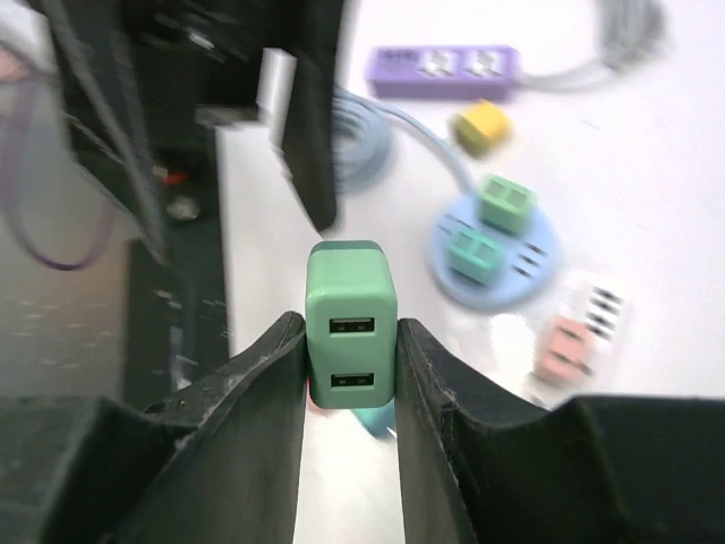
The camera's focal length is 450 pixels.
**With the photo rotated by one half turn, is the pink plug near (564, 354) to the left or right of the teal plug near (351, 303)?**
Left

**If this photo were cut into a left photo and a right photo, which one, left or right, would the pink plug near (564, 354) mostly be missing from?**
Left

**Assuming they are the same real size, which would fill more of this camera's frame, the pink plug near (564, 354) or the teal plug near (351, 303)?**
The teal plug

